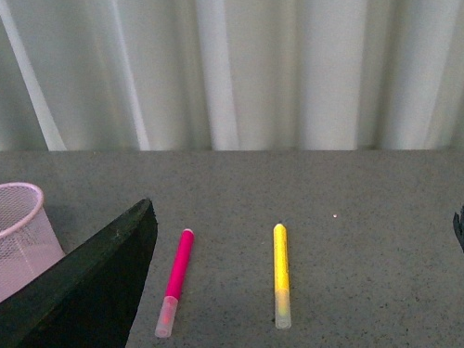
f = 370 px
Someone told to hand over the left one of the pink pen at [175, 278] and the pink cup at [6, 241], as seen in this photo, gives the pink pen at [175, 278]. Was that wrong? Yes.
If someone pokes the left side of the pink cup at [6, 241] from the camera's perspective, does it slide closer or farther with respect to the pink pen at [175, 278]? Closer.
